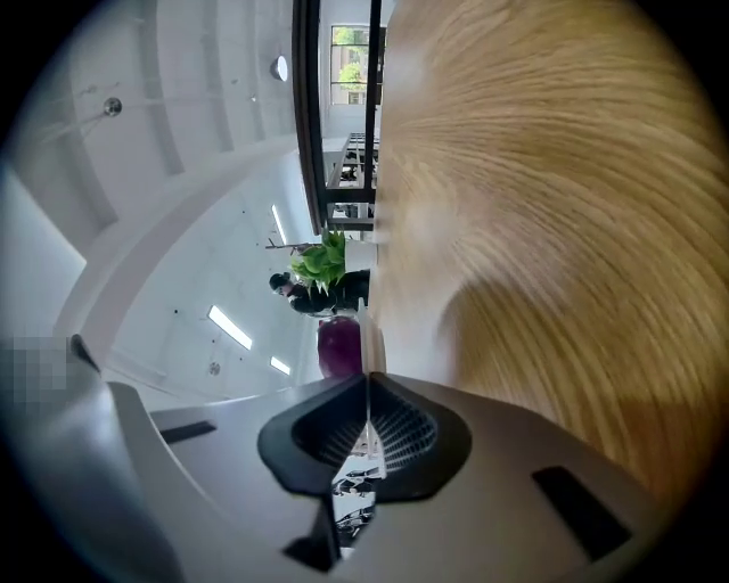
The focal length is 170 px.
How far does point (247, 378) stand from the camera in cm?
323.6

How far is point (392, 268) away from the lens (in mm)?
298

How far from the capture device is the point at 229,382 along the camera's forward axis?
2.625m

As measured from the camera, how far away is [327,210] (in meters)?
0.614

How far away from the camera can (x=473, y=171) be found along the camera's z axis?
0.252ft

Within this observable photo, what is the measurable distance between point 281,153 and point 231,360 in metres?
4.103

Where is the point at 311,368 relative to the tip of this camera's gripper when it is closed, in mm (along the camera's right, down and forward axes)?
(-1873, 2608, 5216)

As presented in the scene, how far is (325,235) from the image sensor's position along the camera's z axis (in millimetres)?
478

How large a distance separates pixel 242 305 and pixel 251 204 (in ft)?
8.164

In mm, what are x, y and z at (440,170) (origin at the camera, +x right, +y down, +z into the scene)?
(57, -93, 113)

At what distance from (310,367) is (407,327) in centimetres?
605.9

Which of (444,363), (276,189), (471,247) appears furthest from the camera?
(276,189)

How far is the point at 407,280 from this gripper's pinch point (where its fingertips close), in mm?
139

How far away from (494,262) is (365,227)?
2.220ft

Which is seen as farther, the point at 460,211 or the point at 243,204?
the point at 243,204

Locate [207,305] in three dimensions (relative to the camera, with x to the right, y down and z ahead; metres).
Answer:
(-2.762, 0.289, 2.342)

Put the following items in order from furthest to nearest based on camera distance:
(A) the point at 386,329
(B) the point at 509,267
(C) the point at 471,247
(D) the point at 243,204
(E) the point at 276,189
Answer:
(E) the point at 276,189, (D) the point at 243,204, (A) the point at 386,329, (C) the point at 471,247, (B) the point at 509,267

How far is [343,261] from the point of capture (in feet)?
1.492

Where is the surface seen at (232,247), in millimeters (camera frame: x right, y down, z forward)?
(-2835, -873, 3036)

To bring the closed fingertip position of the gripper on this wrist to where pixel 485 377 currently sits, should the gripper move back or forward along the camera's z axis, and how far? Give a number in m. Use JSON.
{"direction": "back", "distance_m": 0.034}

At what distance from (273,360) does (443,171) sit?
166.56 inches

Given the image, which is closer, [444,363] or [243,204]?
[444,363]

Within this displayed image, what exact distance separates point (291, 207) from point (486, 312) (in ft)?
18.156

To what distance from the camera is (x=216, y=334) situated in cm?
250.1

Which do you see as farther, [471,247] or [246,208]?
[246,208]

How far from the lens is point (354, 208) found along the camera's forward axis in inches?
177.99

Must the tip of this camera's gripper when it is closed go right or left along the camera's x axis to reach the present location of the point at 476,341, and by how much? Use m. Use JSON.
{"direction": "right", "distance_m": 0.067}
